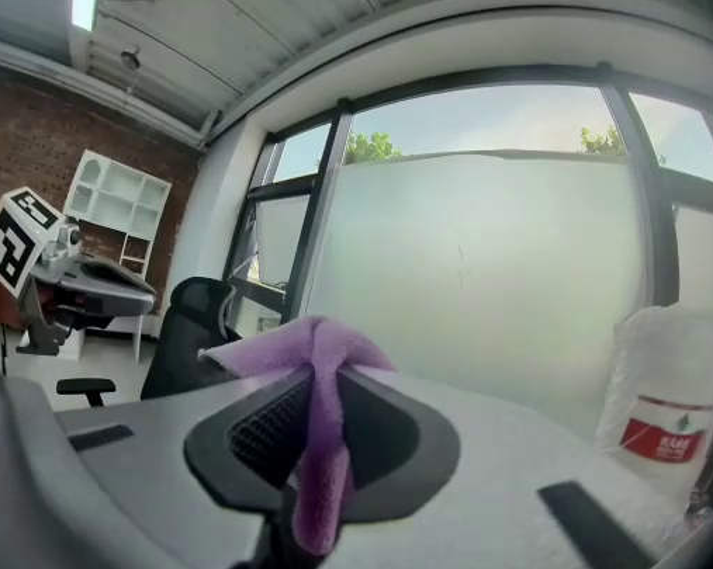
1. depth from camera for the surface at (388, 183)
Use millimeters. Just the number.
1089
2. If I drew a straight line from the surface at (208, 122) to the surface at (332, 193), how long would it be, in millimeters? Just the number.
1951
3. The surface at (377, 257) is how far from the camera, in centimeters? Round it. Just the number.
108
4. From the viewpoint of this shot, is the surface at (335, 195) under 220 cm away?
yes
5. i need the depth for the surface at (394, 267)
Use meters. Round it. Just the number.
1.03
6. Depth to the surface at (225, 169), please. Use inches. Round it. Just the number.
58
